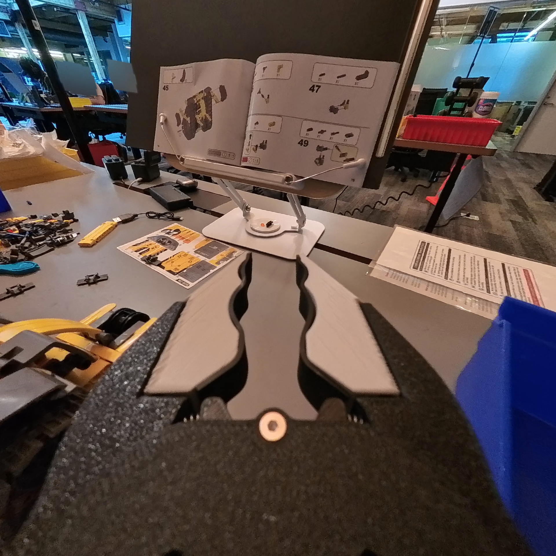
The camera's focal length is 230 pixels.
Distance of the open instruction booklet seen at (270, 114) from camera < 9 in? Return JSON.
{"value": false}
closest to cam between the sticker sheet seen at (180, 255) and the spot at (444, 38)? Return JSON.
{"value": "sticker sheet seen at (180, 255)"}
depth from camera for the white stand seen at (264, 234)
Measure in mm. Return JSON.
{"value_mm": 463}
